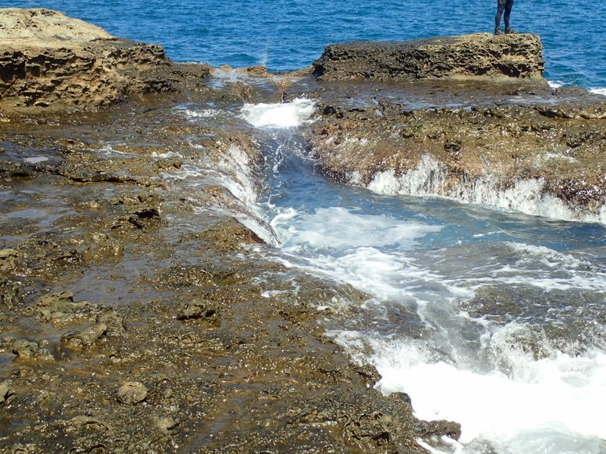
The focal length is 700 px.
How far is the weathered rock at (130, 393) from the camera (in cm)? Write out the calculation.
Opposite edges: (115, 393), (148, 393)
Actual size ~ 24.4 cm
Apparent size = 148 - 115 = 33 px
Distance = focal length * actual size / apparent size = 700 * 24.4 / 33 = 517.6 cm
